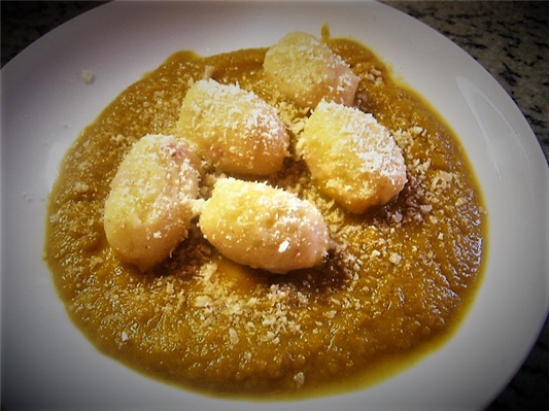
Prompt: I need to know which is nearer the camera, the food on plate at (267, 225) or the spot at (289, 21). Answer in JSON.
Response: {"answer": "food on plate at (267, 225)"}

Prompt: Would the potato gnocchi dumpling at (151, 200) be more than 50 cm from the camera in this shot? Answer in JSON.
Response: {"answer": false}

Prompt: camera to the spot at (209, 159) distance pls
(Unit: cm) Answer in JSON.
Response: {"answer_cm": 37.6}

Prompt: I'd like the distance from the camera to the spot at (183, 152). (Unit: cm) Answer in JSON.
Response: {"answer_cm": 36.9}

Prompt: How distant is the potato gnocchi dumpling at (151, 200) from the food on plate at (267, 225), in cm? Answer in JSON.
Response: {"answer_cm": 4.9}

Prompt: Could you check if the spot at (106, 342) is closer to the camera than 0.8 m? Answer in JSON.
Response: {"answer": true}

